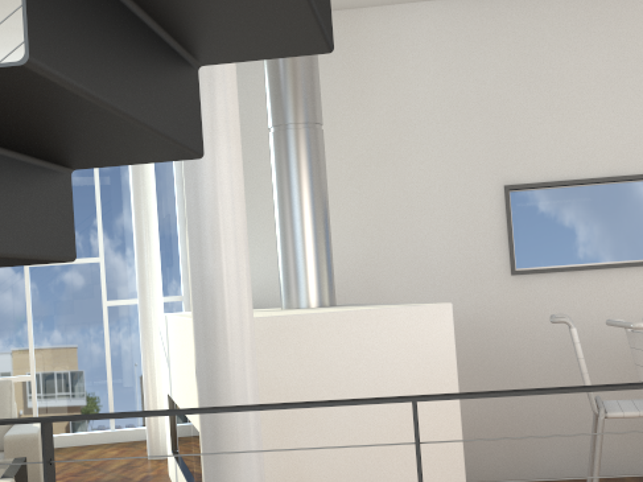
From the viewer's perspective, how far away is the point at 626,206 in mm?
5386

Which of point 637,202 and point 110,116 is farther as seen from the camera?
point 637,202

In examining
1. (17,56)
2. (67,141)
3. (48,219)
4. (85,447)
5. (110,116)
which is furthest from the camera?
(85,447)

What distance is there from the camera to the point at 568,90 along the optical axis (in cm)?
534

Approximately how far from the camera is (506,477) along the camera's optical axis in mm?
5306

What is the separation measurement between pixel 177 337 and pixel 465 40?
191cm

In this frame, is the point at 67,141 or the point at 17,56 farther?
the point at 17,56

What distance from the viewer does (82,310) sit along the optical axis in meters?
7.73

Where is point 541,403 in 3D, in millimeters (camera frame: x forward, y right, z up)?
(5302, 984, -726)

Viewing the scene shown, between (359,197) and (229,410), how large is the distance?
3.34 metres

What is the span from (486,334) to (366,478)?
1.94m

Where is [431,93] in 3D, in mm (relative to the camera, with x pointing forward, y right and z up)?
(5396, 500, 678)

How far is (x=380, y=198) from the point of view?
17.7ft

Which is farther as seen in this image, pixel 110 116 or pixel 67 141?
pixel 67 141

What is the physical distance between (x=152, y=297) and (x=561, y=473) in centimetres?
263

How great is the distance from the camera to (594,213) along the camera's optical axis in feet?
17.7

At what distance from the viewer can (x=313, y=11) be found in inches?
68.9

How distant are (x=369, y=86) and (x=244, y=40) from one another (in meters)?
3.55

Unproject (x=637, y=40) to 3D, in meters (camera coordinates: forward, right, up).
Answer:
(5.32, 1.41, 0.90)

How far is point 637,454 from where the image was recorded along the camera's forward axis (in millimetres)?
5258

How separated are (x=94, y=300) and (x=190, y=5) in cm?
628

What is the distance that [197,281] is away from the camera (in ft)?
9.07

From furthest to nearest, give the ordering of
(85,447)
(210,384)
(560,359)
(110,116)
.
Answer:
1. (85,447)
2. (560,359)
3. (210,384)
4. (110,116)
